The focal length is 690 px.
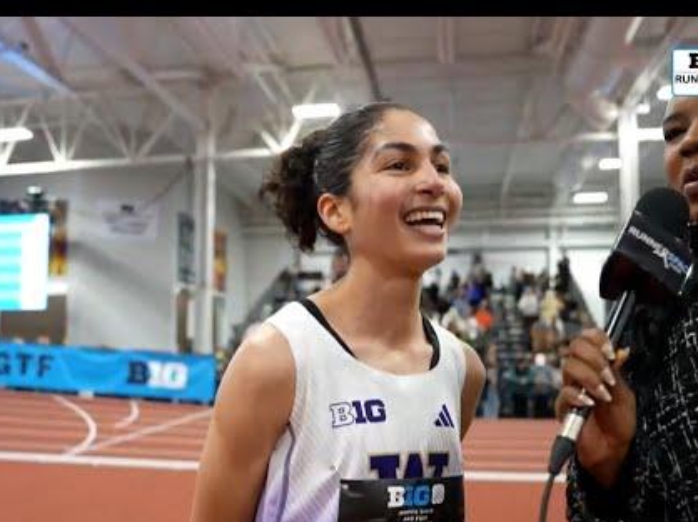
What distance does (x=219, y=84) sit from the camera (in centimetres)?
1422

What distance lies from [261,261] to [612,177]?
1767cm

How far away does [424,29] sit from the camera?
12.0 metres

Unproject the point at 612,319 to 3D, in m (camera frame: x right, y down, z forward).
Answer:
(0.43, 0.10, 1.16)

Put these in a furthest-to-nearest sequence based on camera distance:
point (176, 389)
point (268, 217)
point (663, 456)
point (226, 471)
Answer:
point (268, 217) → point (176, 389) → point (226, 471) → point (663, 456)

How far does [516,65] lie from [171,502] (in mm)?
10700

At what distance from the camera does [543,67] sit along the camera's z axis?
13.3 metres

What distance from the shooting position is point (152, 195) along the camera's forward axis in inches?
673

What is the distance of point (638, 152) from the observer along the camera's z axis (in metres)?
2.59

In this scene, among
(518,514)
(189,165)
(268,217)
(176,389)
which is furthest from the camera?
(268,217)

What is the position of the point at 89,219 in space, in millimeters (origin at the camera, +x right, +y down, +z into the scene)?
(-6497, -1053, 16903)

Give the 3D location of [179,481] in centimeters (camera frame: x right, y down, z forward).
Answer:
(-152, 198, 597)

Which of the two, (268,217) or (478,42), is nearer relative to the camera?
(478,42)

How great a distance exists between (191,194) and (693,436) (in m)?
16.7

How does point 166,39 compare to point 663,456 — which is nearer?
point 663,456

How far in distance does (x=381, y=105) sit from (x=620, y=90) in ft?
22.2

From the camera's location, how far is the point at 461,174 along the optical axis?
2000 cm

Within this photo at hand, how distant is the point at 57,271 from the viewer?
16728 mm

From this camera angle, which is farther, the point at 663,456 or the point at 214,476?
the point at 214,476

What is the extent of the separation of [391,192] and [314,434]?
48 cm

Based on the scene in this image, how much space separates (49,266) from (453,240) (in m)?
12.4

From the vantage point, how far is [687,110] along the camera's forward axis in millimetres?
1083

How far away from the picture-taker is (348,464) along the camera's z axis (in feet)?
4.11
